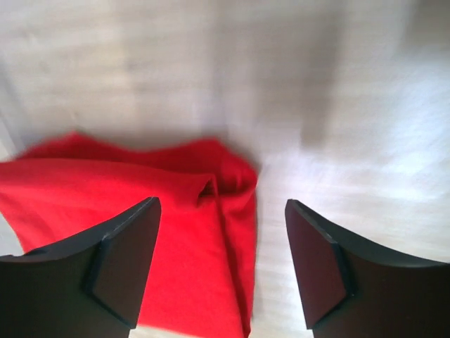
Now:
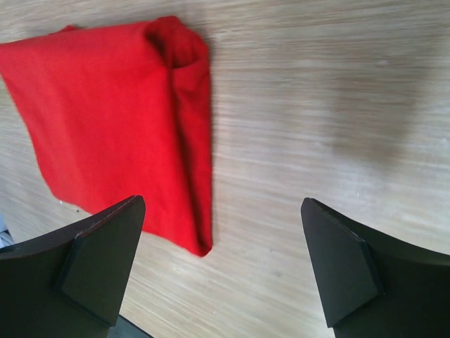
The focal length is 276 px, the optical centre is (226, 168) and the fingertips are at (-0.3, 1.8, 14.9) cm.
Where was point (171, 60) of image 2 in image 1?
[217, 188]
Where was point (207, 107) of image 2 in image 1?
[253, 219]
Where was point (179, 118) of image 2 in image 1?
[228, 235]
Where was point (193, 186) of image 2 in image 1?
[239, 284]
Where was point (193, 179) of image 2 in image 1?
[239, 279]
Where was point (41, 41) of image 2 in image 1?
[53, 166]
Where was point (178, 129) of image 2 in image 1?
[226, 244]
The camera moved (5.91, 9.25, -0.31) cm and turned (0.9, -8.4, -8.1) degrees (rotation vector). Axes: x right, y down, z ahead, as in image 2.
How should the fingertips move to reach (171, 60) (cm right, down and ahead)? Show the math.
Same point in image 1: (217, 188)
Lens distortion: small
With the camera's turn undone = (217, 188) rotated by (-0.9, 8.4, 8.1) degrees = (254, 194)
Shift in y = 194 - 60 = 134 px
Pixels from centre = 194 - 168 = 26 px
Depth = (focal length * move down - pixels from centre * move ahead) / shift = (276 * 9.25 - 26 * (-0.31)) / 134 = (2553 - (-8.06)) / 134 = 2561.06 / 134 = 19.1 cm
Right of the camera = (x - centre x) * depth / focal length = (171 - 226) * 19.1 / 276 = -3.8 cm
Down from the camera = (y - centre y) * depth / focal length = (60 - 168) * 19.1 / 276 = -7.5 cm
Offset = (right, down, depth) - fingertips = (-3.8, -7.5, 19.1) - (-0.3, 1.8, 14.9) = (-3.5, -9.3, 4.2) cm
Would closing now pinch that exact spot? no
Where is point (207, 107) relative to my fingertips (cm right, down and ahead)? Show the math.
Same point in image 1: (253, 219)
Lens distortion: small
With the camera's turn undone = (253, 219) rotated by (-0.9, 8.4, 8.1) degrees = (287, 231)
Shift in y = 231 - 107 = 124 px
Pixels from centre = 231 - 168 = 63 px
Depth = (focal length * move down - pixels from centre * move ahead) / shift = (276 * 9.25 - 63 * (-0.31)) / 124 = (2553 - (-19.53)) / 124 = 2572.53 / 124 = 20.7 cm
Right of the camera = (x - centre x) * depth / focal length = (207 - 226) * 20.7 / 276 = -1.4 cm
Down from the camera = (y - centre y) * depth / focal length = (107 - 168) * 20.7 / 276 = -4.6 cm
Offset = (right, down, depth) - fingertips = (-1.4, -4.6, 20.7) - (-0.3, 1.8, 14.9) = (-1.1, -6.4, 5.8) cm
Would closing now pinch that exact spot? no
